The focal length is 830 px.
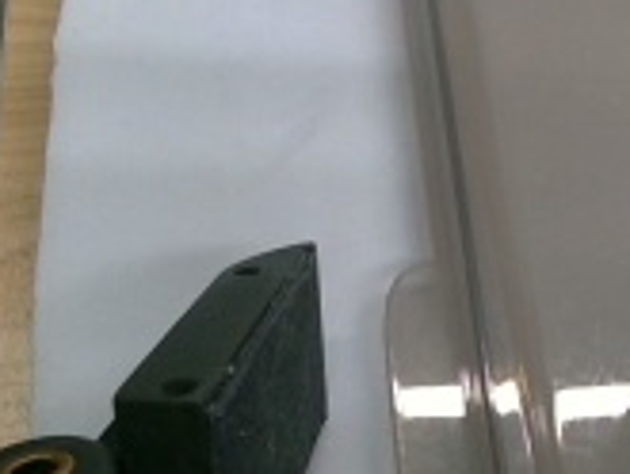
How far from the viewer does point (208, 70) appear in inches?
5.72

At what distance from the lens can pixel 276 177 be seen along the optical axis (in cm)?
12.8

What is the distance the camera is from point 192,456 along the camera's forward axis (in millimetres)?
67

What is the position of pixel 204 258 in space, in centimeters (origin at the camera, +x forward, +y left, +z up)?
(12.6, 1.5, -0.3)

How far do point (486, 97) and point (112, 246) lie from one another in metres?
0.061

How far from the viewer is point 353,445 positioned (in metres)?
0.096

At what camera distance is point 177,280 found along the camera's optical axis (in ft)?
0.418

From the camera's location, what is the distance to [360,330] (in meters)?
0.102

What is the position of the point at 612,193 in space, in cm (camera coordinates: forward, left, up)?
(12.0, -4.5, 0.7)

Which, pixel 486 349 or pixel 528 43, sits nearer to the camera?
pixel 486 349

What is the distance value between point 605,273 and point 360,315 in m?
0.036

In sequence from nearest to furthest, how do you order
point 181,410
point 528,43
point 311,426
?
point 181,410 → point 311,426 → point 528,43

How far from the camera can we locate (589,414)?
98 mm

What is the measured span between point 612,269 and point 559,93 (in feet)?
0.112

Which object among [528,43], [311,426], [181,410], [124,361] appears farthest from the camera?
[528,43]

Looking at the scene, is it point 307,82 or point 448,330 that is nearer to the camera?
point 448,330

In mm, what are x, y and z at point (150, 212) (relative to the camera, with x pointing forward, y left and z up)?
(135, 24, 3)

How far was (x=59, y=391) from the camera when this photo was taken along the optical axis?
4.35 inches

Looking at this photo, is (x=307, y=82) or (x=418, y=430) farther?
(x=307, y=82)

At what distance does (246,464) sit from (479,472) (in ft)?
0.111

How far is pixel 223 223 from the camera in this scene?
125 mm

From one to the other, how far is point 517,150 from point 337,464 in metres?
0.056

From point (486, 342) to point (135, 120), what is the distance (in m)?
0.069
